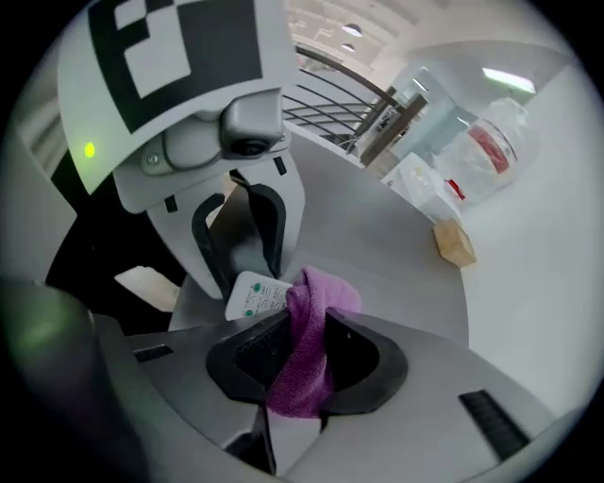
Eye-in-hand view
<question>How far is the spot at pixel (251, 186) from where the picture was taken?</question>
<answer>8.8 cm</answer>
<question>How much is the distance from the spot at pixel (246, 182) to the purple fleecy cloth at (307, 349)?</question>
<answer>11.9 cm</answer>
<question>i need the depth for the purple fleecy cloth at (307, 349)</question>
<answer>8.3 cm</answer>
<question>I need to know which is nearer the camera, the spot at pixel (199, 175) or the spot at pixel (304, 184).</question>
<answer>the spot at pixel (199, 175)</answer>
